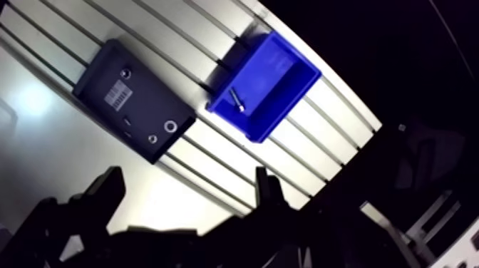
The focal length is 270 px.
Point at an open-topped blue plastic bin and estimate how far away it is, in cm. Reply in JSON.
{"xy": [271, 80], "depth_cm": 47.2}
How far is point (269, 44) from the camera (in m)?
0.445
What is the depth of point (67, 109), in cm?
45.6
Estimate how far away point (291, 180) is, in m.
0.570
